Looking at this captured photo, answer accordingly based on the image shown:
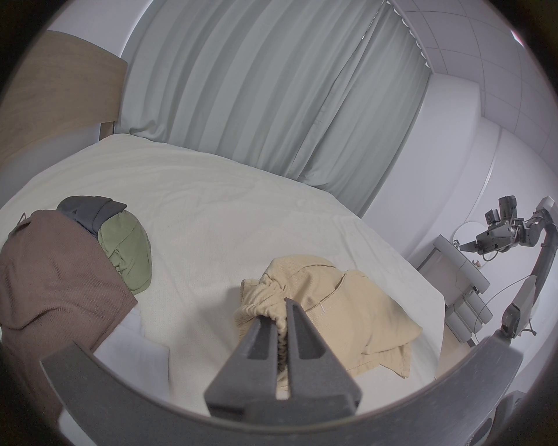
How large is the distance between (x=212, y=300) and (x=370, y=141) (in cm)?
188.0

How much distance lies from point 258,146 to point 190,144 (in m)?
0.496

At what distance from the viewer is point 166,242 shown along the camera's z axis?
24.7 centimetres

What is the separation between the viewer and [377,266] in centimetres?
53.9

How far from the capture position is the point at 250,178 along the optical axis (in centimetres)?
81.8

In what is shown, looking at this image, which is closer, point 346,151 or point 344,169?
point 346,151

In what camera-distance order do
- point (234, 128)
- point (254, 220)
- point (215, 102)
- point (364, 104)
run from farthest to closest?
point (364, 104), point (234, 128), point (215, 102), point (254, 220)

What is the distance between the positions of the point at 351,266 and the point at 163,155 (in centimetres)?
93.7

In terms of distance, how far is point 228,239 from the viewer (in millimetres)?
333

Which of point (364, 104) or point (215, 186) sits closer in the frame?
point (215, 186)

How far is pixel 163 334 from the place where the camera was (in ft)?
0.431

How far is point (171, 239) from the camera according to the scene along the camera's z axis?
258 mm

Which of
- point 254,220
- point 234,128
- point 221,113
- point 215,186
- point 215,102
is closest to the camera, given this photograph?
point 254,220

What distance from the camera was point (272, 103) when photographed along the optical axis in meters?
0.906

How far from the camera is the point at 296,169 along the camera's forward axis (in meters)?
1.297

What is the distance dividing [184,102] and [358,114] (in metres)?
1.439

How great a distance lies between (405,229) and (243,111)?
2162 millimetres

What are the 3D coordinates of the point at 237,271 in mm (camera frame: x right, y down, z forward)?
(-78, 91, 273)

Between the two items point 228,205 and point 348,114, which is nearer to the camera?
point 228,205

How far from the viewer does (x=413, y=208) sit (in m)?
1.500

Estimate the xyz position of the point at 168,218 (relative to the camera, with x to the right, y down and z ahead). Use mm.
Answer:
(-251, -11, 295)

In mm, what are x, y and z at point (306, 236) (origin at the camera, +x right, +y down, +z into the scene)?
(94, 45, 503)

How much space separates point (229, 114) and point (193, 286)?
108.9 cm
